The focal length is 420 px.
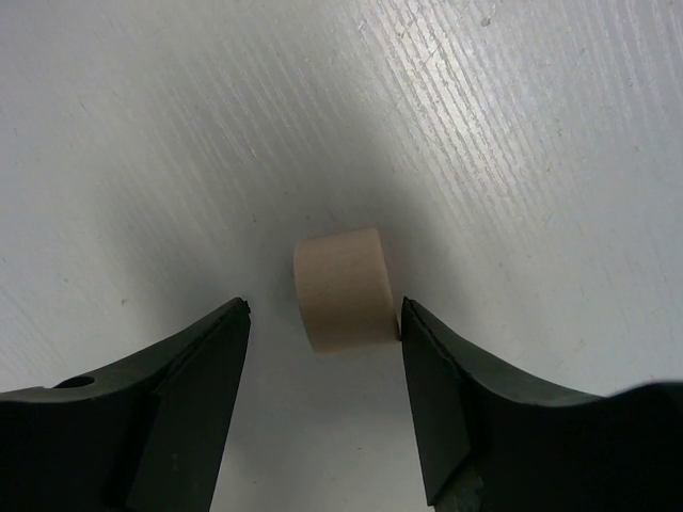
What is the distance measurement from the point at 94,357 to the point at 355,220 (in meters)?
0.121

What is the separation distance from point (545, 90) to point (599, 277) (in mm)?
66

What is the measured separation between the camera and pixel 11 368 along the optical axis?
173 millimetres

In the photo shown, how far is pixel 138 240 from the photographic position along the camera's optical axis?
0.152 m

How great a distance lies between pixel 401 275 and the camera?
0.149 m

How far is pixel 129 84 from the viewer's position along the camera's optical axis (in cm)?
13.6

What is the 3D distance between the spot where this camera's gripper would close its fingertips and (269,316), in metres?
0.023

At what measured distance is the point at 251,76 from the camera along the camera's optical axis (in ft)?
0.435

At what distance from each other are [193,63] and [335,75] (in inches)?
1.80

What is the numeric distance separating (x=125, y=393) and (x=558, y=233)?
135 mm

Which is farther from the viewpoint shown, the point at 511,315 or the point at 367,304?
the point at 511,315

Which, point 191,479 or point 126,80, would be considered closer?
point 191,479

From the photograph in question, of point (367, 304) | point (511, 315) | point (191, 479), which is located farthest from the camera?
point (511, 315)

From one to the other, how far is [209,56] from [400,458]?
0.166 m

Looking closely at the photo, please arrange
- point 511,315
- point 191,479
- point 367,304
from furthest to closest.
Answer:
point 511,315
point 367,304
point 191,479

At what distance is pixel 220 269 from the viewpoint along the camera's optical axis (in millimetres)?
153

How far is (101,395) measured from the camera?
6.3cm

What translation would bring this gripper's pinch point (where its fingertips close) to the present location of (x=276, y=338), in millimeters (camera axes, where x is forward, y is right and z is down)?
(10, -18, 13)

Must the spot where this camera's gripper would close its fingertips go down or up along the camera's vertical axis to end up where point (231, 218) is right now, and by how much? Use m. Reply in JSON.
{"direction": "up", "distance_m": 0.032}

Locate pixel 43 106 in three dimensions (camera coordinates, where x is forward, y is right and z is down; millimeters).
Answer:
(140, -101, -53)

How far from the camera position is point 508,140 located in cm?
13.3

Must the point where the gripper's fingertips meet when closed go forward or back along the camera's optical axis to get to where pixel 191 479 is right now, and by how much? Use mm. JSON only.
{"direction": "back", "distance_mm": 56}

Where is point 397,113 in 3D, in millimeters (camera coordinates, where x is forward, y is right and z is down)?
(133, 18, -47)

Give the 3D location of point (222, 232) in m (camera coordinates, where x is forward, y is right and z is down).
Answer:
(0.149, -0.042, -0.011)

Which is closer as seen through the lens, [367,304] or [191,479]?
[191,479]

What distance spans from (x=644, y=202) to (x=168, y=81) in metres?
0.160

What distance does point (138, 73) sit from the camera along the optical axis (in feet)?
0.442
